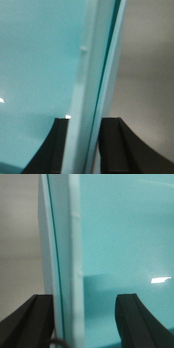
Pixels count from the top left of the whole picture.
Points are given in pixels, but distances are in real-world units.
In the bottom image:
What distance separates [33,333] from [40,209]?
146 millimetres

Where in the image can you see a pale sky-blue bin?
(135, 239)

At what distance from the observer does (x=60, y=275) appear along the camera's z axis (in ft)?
0.332

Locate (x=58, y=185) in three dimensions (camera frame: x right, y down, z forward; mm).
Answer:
(-15, -40, 94)

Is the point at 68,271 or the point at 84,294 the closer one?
the point at 68,271

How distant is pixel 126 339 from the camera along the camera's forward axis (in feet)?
0.269

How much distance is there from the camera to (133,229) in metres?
0.206

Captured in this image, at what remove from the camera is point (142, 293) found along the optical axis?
20.2cm

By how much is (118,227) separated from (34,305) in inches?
5.35

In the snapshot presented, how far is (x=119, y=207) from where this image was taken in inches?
7.87

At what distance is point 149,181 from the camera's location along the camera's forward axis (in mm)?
216

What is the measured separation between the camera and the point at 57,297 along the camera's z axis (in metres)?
0.097

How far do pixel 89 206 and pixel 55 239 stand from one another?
0.300ft

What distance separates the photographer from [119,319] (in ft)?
0.318

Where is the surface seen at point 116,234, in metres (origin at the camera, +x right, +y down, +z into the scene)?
(0.033, -0.030, 0.199)

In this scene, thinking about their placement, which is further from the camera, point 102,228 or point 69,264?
point 102,228

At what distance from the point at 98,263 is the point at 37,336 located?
0.402 feet
